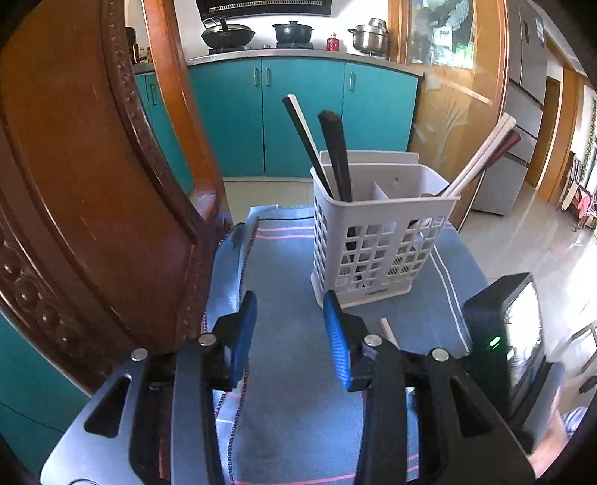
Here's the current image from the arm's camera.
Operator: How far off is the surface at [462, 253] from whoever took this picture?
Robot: I'd estimate 30.7 cm.
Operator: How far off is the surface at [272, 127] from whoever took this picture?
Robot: I'd estimate 112.9 cm.
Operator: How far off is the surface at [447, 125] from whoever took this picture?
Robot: I'd estimate 76.4 cm.
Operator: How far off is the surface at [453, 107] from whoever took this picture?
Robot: I'd estimate 68.4 cm.
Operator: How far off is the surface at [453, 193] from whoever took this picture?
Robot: I'd estimate 18.2 cm.
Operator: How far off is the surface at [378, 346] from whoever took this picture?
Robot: I'd estimate 7.0 cm.
